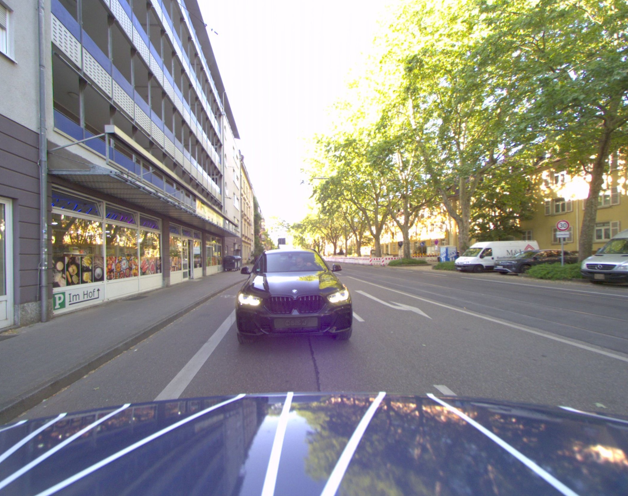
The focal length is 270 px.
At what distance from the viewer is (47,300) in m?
5.32

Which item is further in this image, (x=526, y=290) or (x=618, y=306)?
(x=526, y=290)

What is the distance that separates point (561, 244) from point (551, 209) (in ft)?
12.2

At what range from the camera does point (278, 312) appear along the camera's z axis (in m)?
4.25

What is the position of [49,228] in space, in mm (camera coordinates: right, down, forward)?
(-5817, -437, 5463)

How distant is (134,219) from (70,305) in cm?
414

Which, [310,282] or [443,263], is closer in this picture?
[310,282]

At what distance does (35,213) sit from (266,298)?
5.16 meters

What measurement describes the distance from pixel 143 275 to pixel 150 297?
3.07 feet

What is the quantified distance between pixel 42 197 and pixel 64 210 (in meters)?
2.18

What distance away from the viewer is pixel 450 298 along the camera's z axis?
9.76 m

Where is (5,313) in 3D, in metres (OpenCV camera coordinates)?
(-5.74, 1.21, 4.51)

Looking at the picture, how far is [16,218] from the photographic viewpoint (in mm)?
4693

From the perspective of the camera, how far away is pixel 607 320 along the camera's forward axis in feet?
22.1

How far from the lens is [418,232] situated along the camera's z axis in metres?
55.8

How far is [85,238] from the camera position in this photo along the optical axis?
2159 cm

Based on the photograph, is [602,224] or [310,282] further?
[602,224]

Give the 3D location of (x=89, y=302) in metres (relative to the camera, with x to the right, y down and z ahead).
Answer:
(-6.03, 1.45, 6.73)

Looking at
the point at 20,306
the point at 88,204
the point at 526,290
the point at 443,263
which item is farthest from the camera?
the point at 443,263

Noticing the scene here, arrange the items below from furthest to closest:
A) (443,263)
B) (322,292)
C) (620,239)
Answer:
1. (443,263)
2. (620,239)
3. (322,292)

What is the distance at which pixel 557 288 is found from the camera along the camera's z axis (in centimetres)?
1288

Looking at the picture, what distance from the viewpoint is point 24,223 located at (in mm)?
4857

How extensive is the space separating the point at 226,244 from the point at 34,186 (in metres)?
19.9
